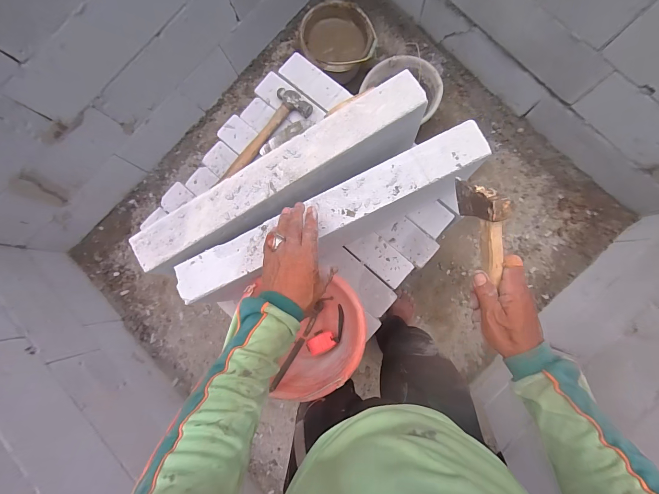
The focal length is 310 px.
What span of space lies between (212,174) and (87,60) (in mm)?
561

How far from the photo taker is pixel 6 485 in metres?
0.647

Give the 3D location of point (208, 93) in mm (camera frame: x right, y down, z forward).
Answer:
(-512, -652, 1335)

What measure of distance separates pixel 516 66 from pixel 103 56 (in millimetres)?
1358

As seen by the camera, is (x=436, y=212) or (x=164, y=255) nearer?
(x=164, y=255)

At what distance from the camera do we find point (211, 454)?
0.302 m

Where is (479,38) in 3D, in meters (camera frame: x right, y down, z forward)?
(0.557, -0.771, 1.140)

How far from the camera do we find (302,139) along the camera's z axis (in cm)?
55.9

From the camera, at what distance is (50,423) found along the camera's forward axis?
0.806 m

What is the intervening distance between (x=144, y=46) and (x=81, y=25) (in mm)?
173

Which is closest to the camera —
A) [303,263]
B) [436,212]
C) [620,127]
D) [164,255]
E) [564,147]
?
[303,263]

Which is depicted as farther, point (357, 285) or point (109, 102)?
point (109, 102)

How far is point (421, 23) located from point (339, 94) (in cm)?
86.5

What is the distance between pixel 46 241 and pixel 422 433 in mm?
1489

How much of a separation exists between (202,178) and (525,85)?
3.849ft

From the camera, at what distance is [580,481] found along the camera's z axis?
0.316 meters

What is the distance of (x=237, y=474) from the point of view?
31.9 cm

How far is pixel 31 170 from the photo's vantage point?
102.8 cm

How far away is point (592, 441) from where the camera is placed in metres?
0.314

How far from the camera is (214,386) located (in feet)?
1.125

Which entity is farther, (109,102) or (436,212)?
(109,102)

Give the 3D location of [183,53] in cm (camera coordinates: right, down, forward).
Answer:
(-52.4, -69.4, 113.1)

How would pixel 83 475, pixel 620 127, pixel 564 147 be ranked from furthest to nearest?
pixel 564 147 > pixel 620 127 > pixel 83 475
